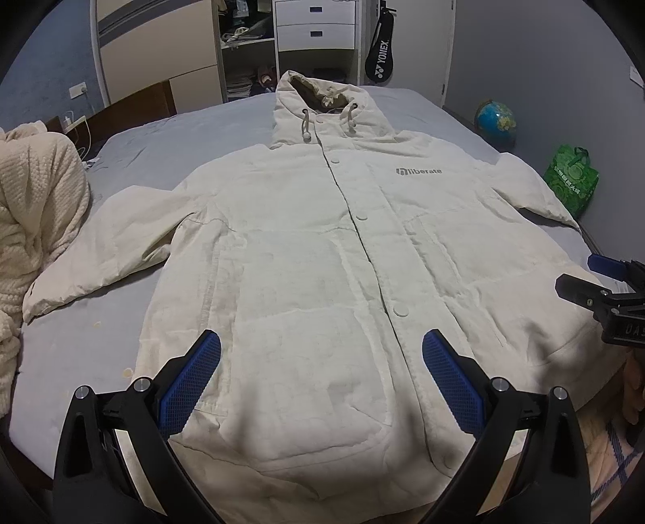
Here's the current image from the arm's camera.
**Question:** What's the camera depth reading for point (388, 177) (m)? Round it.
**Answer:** 0.37

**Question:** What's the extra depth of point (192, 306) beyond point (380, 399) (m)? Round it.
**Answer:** 0.04

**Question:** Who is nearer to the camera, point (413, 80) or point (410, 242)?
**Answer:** point (410, 242)

